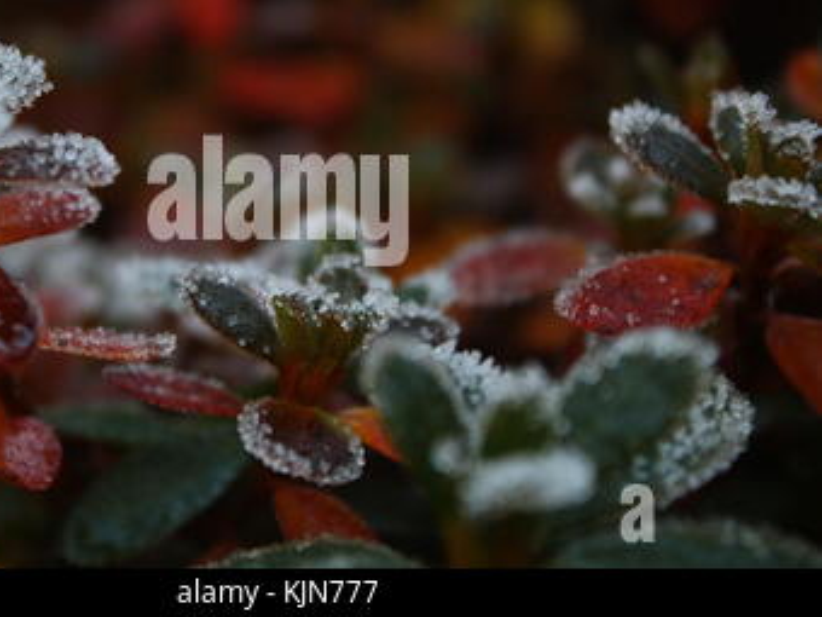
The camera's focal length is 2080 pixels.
- the red leaf near (646, 293) maximum length: 19 mm
- the red leaf near (646, 293)_width: 8 mm
